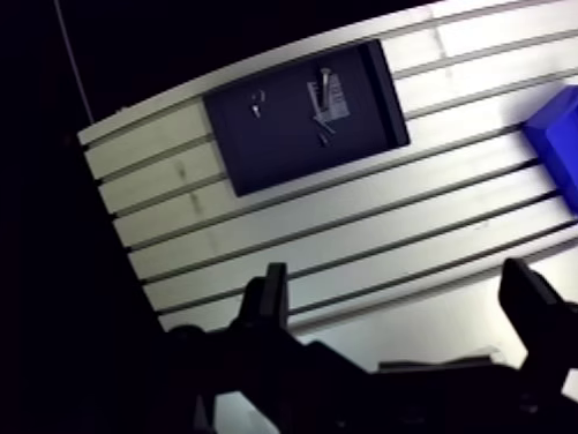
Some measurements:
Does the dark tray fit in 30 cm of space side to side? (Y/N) Y
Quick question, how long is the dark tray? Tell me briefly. I'd guess 21 cm.
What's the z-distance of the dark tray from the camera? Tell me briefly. Estimated at 51 cm.
